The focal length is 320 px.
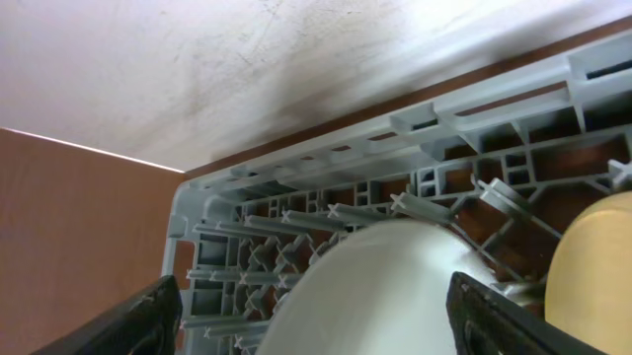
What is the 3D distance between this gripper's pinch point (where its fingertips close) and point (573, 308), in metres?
0.12

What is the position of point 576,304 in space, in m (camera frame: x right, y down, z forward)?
(0.110, 0.054, 0.135)

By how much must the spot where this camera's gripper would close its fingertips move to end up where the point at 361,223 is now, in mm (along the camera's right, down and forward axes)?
(41, 7, 193)

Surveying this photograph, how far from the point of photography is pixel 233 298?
0.42 metres

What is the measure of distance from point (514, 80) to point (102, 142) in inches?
22.41

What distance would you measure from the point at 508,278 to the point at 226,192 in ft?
1.05

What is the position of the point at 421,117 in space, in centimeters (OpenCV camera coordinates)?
(7.0, -4.1, 21.5)

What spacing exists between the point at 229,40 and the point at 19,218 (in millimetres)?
445

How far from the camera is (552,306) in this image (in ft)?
0.48

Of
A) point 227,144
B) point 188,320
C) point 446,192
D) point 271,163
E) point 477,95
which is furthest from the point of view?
point 227,144

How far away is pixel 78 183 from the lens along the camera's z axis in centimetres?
52.2

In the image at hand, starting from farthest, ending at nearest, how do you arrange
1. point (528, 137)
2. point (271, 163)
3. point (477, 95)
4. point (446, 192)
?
1. point (271, 163)
2. point (446, 192)
3. point (528, 137)
4. point (477, 95)

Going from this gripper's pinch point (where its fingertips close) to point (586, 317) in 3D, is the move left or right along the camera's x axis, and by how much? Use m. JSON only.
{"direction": "right", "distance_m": 0.112}

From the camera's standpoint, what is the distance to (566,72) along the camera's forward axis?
0.502 ft

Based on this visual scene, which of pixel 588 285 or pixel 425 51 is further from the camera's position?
pixel 425 51

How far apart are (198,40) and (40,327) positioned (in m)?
0.49

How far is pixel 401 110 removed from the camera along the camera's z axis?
0.21 meters

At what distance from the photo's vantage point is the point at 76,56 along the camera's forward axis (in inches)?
11.79

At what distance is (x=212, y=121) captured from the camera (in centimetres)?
42.2

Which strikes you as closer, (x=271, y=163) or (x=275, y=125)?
(x=271, y=163)

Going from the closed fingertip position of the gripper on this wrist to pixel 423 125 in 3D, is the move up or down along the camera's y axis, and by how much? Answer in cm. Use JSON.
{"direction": "up", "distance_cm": 7.1}

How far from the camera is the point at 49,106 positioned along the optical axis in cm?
40.0

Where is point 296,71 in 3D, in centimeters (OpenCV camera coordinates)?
(-1.9, -10.2, 30.6)

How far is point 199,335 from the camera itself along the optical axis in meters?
0.39

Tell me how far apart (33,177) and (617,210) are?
655 mm

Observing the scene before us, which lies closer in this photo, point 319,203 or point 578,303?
point 578,303
